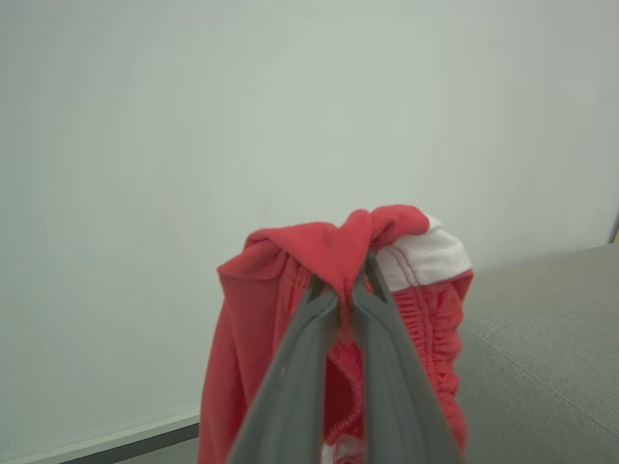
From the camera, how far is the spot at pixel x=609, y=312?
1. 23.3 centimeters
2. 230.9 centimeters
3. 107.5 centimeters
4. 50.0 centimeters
4

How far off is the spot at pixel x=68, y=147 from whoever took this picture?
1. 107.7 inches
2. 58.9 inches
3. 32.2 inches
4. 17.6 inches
4

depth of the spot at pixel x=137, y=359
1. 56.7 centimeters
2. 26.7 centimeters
1

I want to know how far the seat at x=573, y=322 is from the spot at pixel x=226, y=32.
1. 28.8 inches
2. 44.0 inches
1

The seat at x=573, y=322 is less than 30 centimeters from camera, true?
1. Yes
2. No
2

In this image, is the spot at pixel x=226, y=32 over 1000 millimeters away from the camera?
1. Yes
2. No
2

